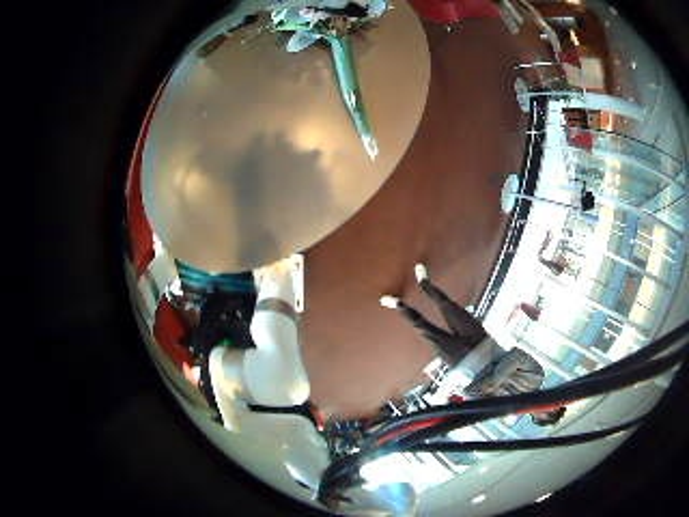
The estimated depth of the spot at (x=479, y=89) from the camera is 138.1 centimeters.
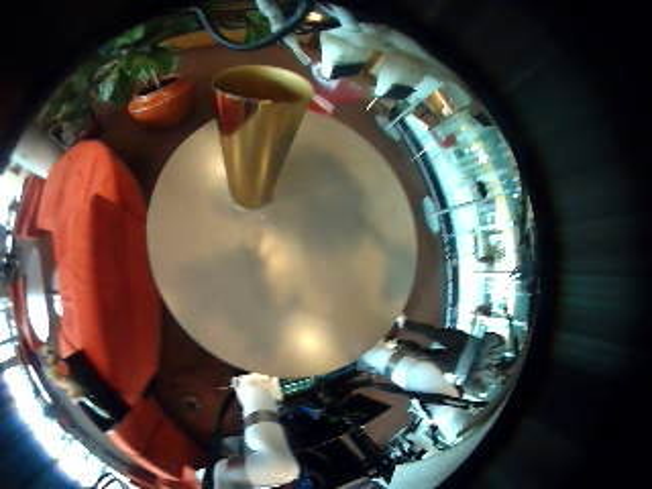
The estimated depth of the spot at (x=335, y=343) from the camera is 38.2 centimeters.
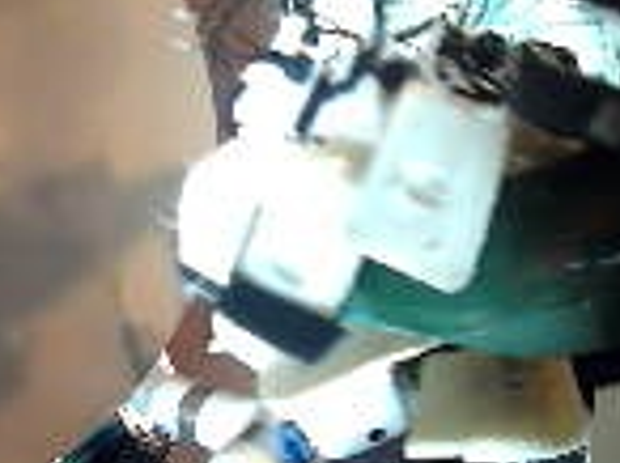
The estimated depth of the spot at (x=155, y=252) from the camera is 45.8 centimeters.
